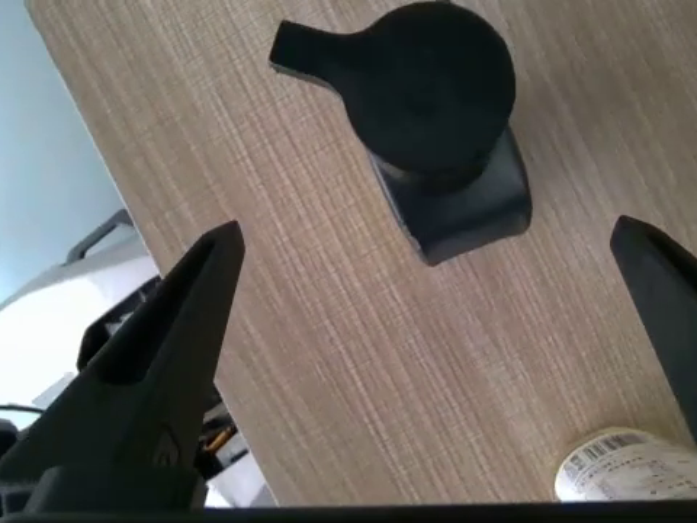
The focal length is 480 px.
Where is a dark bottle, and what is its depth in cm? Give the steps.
Position in the image: (440, 124)
Edges: (369, 152), (506, 44)
Size in pixels = √((506 - 369)² + (152 - 44)²) = 174 px
Actual size ≈ 3.1 cm
Depth = focal length × actual size / size in pixels = 480 × 3.1 / 174 = 8.6 cm
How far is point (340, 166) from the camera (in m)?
0.23
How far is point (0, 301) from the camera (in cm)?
98.4
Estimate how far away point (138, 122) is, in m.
0.24
